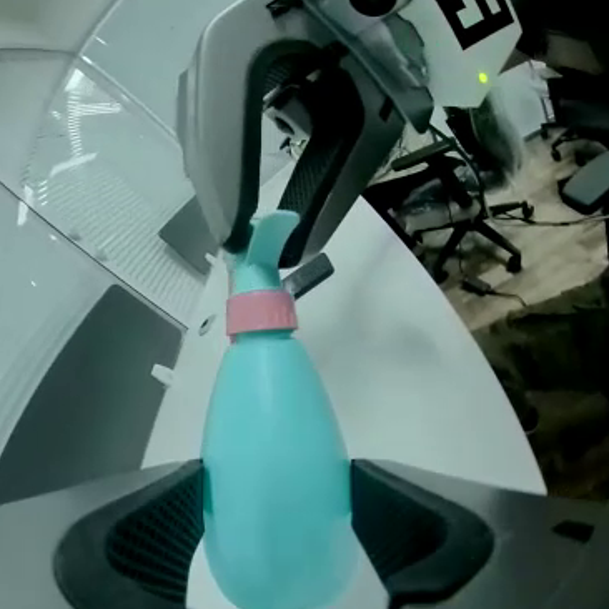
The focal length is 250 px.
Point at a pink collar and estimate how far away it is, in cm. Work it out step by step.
Position in the image: (258, 313)
Endpoints: (226, 319), (295, 306)
Apparent size = sqrt((295 - 226)^2 + (319 - 306)^2) = 70 px
True size: about 2.4 cm
Depth = focal length * true size / apparent size = 250 * 2.4 / 70 = 8.6 cm
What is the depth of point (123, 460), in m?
0.441
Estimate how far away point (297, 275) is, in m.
0.461
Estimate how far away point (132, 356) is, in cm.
55.3
